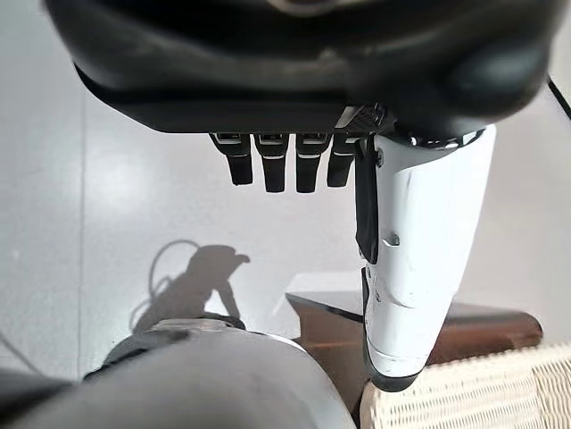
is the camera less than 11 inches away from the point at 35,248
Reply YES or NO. NO
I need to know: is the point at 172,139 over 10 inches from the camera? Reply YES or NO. YES
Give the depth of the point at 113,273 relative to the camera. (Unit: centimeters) 54.9 centimeters
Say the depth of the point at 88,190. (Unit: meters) 0.575 meters
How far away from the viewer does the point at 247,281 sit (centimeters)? 59.2 centimeters
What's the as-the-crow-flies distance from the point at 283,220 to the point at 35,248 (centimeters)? 46.6 centimeters
